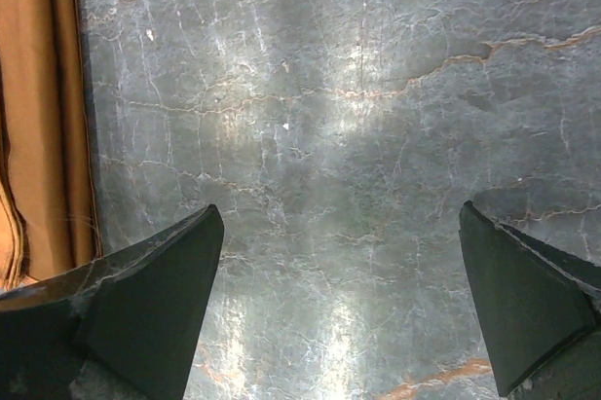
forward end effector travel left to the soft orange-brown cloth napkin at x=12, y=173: 3.1 in
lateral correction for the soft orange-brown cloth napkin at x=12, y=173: left
